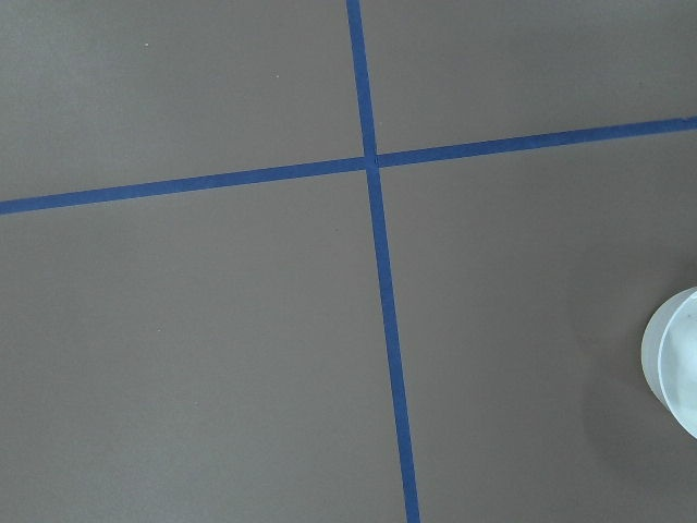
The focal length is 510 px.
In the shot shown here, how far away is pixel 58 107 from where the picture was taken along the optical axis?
0.384 meters

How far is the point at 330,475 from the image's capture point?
0.380m

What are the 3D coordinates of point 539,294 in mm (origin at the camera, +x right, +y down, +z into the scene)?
(141, 22, 374)

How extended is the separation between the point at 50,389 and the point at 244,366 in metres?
0.150

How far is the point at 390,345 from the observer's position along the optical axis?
378 mm

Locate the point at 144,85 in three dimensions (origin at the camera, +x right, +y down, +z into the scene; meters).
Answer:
(-0.154, -0.135, 0.382)

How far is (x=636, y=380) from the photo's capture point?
14.66 inches

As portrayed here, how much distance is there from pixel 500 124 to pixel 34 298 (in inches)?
14.75

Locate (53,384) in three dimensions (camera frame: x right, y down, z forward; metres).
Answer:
(-0.225, 0.091, 0.386)

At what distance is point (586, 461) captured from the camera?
14.72 inches

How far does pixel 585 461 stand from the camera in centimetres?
37.4

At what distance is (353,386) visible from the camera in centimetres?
37.9

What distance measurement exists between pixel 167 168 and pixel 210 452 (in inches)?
8.54

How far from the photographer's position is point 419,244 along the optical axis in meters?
0.377

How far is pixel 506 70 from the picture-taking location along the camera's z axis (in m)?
0.373

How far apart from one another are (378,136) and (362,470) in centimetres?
24.9

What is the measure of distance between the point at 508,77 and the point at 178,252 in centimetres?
27.8

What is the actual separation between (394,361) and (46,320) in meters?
0.267
